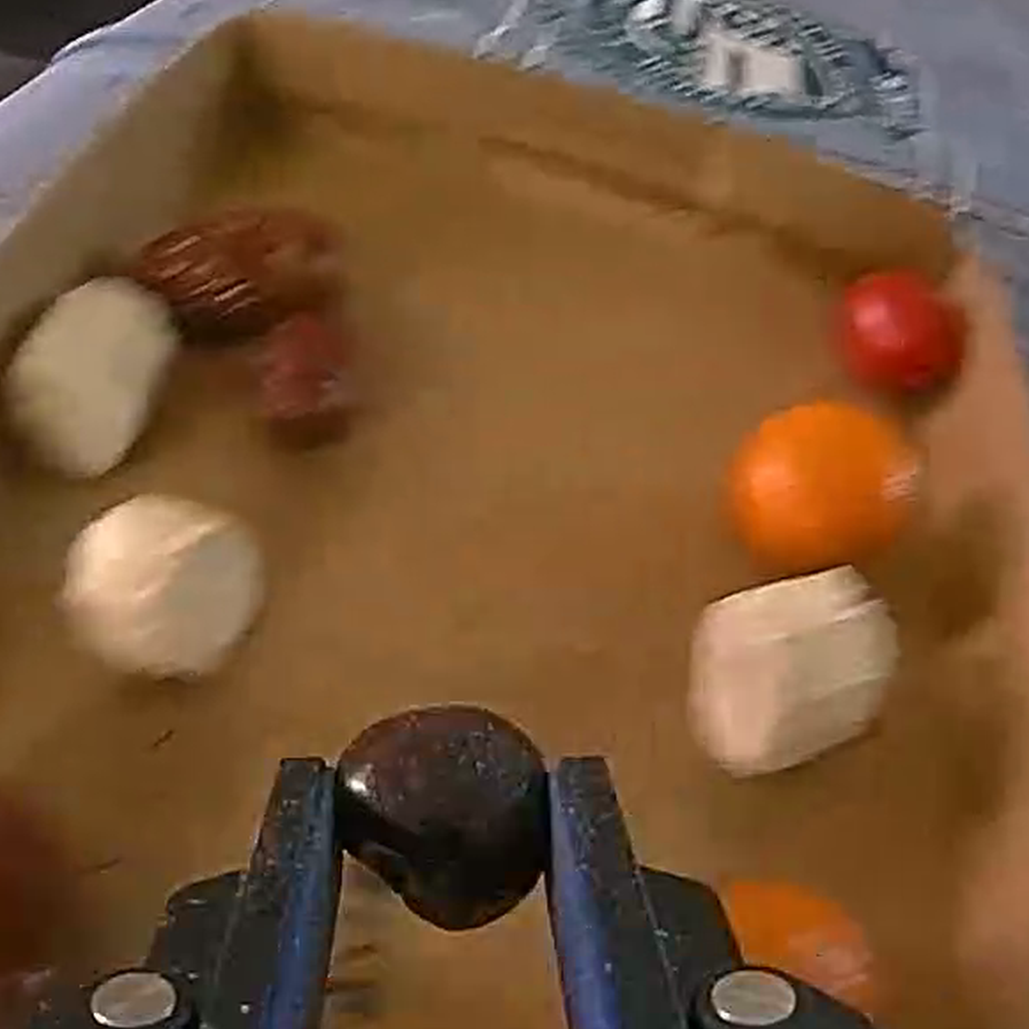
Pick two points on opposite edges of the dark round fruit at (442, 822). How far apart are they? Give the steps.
Actual size ≈ 2.4 cm
Edge pixels: (442, 707), (442, 927)
Size in pixels = 927 - 707 = 220 px
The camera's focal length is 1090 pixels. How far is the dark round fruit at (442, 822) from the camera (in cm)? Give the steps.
Depth = focal length × actual size / size in pixels = 1090 × 2.4 / 220 = 11.9 cm
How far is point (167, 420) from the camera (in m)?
0.207
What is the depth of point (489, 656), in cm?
18.7
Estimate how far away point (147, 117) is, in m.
0.225
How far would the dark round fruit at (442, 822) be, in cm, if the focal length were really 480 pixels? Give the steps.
Depth = focal length × actual size / size in pixels = 480 × 2.4 / 220 = 5.2 cm
